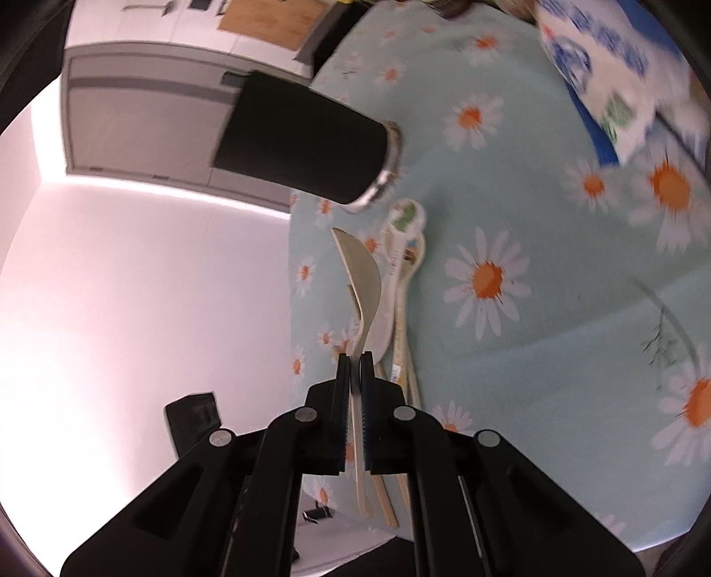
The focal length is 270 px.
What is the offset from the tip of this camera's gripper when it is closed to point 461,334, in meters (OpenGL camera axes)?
(0.069, 0.011, -0.036)

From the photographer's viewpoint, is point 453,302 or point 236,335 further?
point 236,335

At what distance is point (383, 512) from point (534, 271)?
232 mm

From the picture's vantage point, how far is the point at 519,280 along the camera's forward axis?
13.5 cm

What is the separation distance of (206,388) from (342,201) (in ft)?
4.274

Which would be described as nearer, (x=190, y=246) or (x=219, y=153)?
(x=219, y=153)

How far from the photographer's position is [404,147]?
0.235 m

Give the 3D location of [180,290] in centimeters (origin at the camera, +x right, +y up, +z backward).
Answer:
(-92.5, 2.3, -126.1)

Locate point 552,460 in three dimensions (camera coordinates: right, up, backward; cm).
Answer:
(10.7, -8.8, -9.5)

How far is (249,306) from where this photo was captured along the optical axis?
1.465m

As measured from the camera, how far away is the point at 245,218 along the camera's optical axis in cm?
161.8

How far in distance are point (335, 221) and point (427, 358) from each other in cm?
21.1

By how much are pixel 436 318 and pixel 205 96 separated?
1397mm

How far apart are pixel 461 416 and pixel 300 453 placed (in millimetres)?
126

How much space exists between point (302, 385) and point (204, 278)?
4.213ft

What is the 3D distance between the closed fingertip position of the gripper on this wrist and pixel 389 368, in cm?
9.5

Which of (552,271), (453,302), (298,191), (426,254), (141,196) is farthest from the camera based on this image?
(141,196)

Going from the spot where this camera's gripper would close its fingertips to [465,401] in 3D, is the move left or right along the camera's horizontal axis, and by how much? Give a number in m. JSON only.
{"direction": "right", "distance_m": 0.071}

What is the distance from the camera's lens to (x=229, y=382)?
1.261 metres

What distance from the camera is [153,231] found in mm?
1239

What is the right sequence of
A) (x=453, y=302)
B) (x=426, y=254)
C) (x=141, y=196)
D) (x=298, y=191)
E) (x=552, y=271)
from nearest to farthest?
1. (x=552, y=271)
2. (x=453, y=302)
3. (x=426, y=254)
4. (x=298, y=191)
5. (x=141, y=196)

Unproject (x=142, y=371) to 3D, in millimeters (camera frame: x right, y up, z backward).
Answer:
(-1050, -385, -1025)

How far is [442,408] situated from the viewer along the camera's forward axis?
16.7cm

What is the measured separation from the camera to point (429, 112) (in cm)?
20.9

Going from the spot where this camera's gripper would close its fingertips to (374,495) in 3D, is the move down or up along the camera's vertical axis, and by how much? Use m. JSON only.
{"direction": "down", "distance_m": 0.150}

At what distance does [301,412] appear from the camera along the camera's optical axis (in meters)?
0.079

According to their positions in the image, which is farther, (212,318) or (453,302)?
(212,318)
